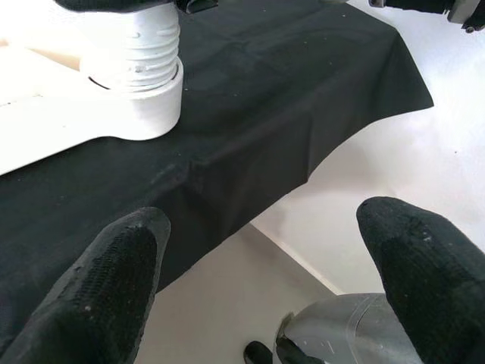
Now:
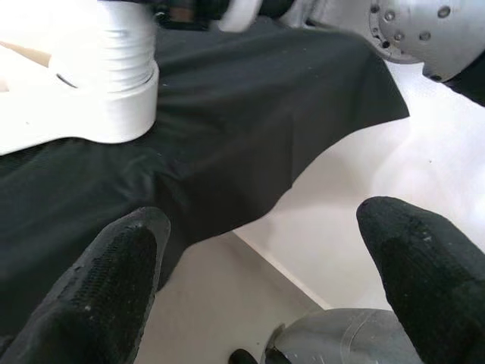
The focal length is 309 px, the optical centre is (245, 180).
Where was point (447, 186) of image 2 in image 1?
[472, 177]
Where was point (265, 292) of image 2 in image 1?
[281, 280]
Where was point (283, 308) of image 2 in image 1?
[299, 296]
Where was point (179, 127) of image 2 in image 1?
[204, 123]
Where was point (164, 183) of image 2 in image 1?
[191, 179]
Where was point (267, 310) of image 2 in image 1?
[284, 298]
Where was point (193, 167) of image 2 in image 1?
[219, 163]
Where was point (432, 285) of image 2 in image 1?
on the gripper
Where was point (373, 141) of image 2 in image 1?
[394, 130]
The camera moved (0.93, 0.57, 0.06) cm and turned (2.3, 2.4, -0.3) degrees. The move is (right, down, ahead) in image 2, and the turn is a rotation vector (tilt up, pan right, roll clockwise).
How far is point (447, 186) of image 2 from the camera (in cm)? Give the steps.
Same point in image 1: (472, 177)
Lens distortion: small
With the camera's turn undone = (472, 177) rotated by (-2.3, -2.4, 0.3) degrees = (453, 190)
Disparity in x = 453 - 447 = 6 px, too small to triangulate
Estimated depth ~ 46.1 cm
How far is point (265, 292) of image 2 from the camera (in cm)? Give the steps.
Same point in image 1: (281, 280)
Lens distortion: small
With the camera's turn undone = (281, 280) rotated by (-2.3, -2.4, 0.3) degrees = (268, 294)
Disparity in x = 268 - 265 = 3 px, too small to triangulate
Estimated depth ~ 88.9 cm
